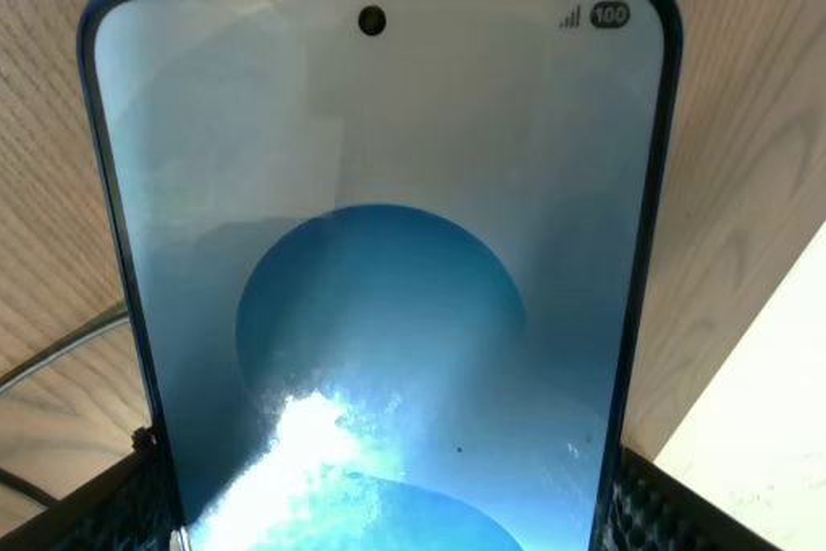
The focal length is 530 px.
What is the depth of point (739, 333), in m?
0.576
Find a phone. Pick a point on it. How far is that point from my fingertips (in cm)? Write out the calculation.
Where the fingertips would meet: at (385, 477), depth ≈ 9.5 cm
Phone: at (380, 162), depth ≈ 7.0 cm
Ahead = object depth − fingertip depth = 7.0 − 9.5 = -2.5 cm
Right of the fingertips ≈ 0.0 cm
Down from the fingertips ≈ -5.1 cm
Distance = √(ahead² + right² + down²) = √((-2.5)² + 0.0² + (-5.1)²) = 5.7 cm
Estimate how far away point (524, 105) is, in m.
0.067
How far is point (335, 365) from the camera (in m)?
0.080
